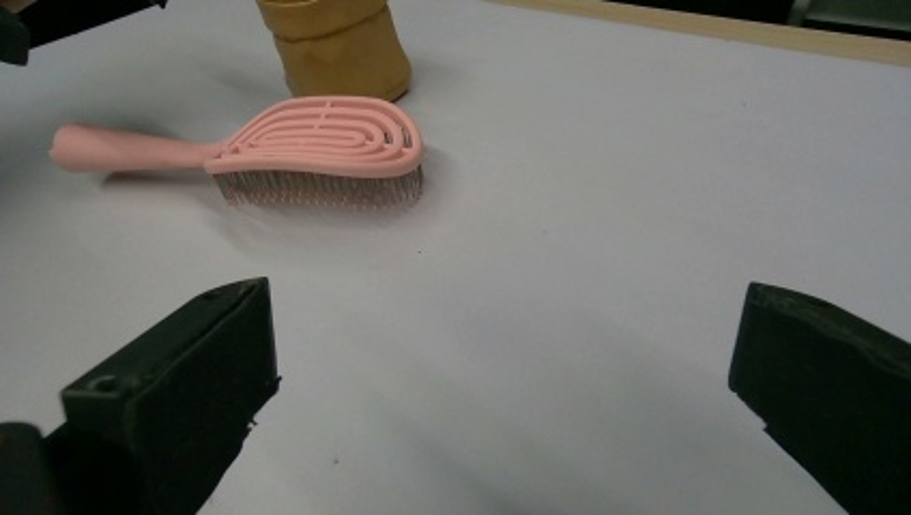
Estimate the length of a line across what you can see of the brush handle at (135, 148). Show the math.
Real span: about 2.2 cm
Edges: (135, 134), (135, 170)
Span in the image = 170 - 134 = 36 px
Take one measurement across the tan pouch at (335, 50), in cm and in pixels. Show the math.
Real span: about 7.9 cm
Edges: (278, 50), (402, 50)
Span in the image = 402 - 278 = 124 px
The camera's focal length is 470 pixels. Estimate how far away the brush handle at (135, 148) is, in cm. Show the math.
Depth = focal length * real span / span in the image = 470 * 2.2 / 36 = 28.7 cm
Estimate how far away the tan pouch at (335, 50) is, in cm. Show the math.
Depth = focal length * real span / span in the image = 470 * 7.9 / 124 = 29.9 cm
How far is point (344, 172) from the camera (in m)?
0.219
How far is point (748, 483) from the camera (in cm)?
13.8
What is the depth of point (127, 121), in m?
0.360
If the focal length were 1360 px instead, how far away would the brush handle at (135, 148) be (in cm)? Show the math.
Depth = focal length * real span / span in the image = 1360 * 2.2 / 36 = 83.1 cm
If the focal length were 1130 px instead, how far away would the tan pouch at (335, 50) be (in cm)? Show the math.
Depth = focal length * real span / span in the image = 1130 * 7.9 / 124 = 72.0 cm
